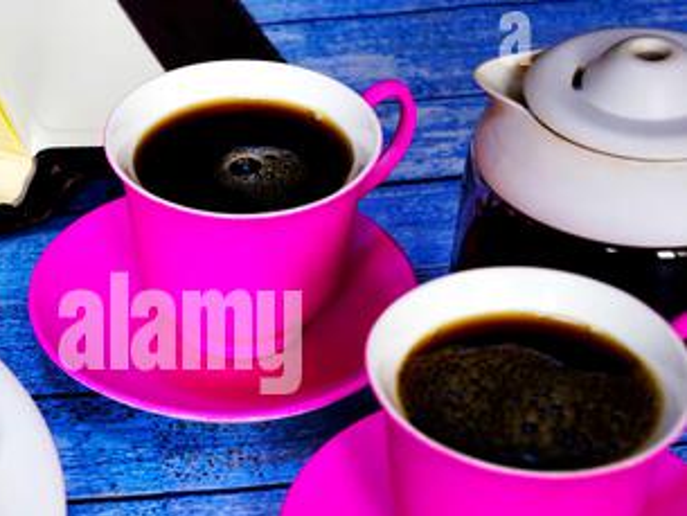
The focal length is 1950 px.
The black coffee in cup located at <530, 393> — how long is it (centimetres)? The overall length of the black coffee in cup located at <530, 393> works out to 7.6 centimetres.
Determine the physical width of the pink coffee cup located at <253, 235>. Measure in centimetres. In reality, the pink coffee cup located at <253, 235> is 9.0 centimetres wide.
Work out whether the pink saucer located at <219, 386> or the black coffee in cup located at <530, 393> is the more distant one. Given the pink saucer located at <219, 386> and the black coffee in cup located at <530, 393>, the farther one from the lens is the pink saucer.
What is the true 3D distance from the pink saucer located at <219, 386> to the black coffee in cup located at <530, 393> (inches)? The direct distance between the pink saucer located at <219, 386> and the black coffee in cup located at <530, 393> works out to 5.1 inches.
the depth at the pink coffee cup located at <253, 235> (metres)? The range from the camera to the pink coffee cup located at <253, 235> is 0.620 metres.
